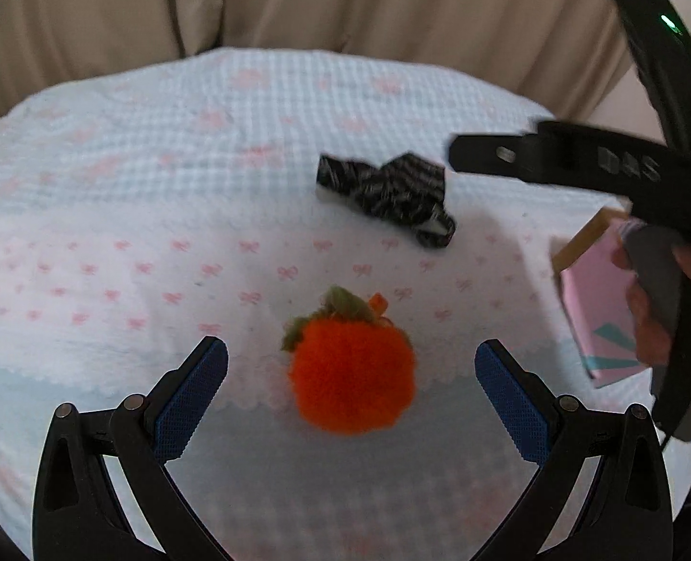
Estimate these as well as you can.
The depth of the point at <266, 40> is 44.0 cm.
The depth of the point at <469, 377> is 22.4 cm.
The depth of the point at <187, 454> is 15.4 cm.
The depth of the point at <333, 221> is 27.3 cm.
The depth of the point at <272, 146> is 30.5 cm.
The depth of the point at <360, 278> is 25.0 cm.
